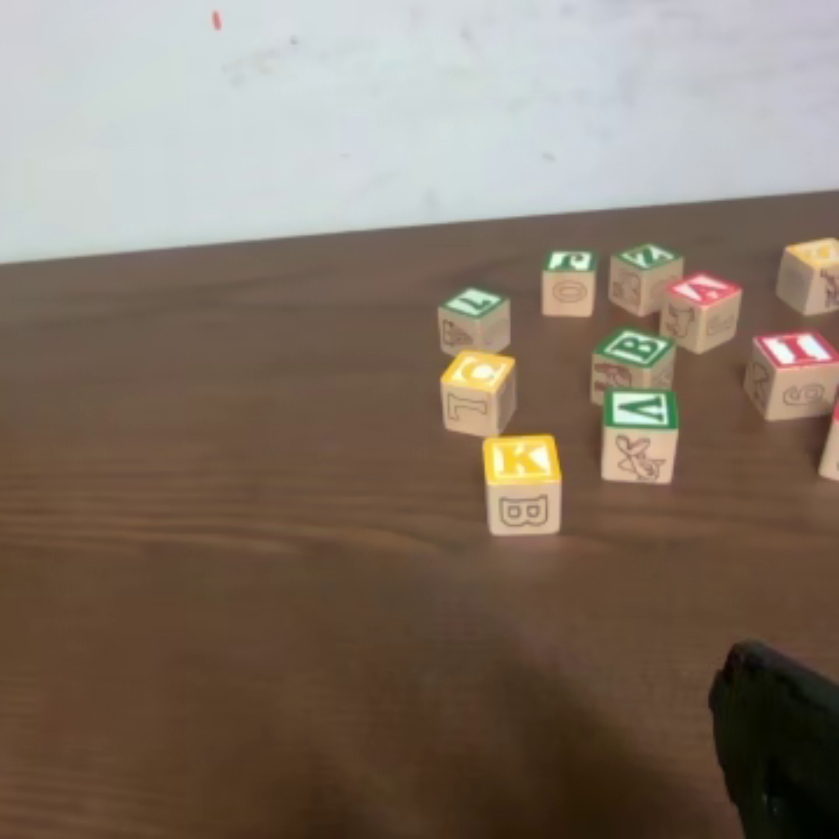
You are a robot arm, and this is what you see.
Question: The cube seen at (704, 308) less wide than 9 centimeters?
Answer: yep

